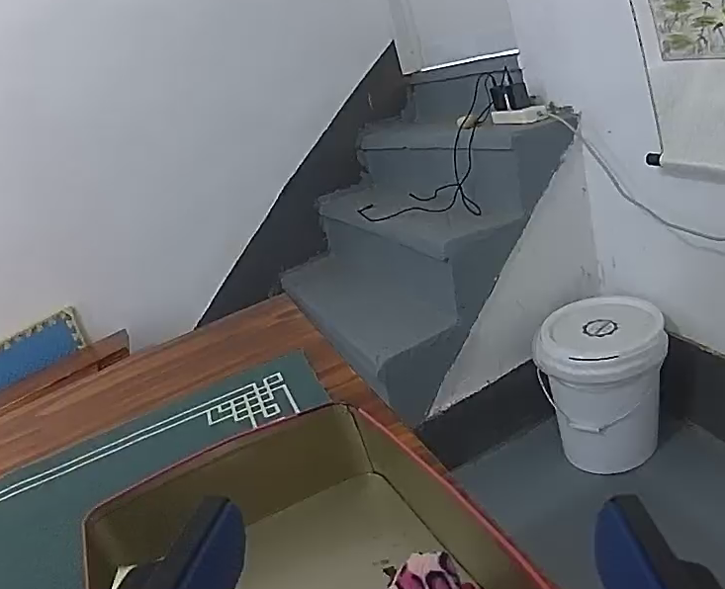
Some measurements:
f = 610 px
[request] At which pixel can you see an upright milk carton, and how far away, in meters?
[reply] Upright milk carton not visible
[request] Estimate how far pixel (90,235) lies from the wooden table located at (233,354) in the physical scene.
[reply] 1.51 m
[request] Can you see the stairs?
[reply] Yep
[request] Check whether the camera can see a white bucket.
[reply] Yep
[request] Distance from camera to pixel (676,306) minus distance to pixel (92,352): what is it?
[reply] -0.56 m
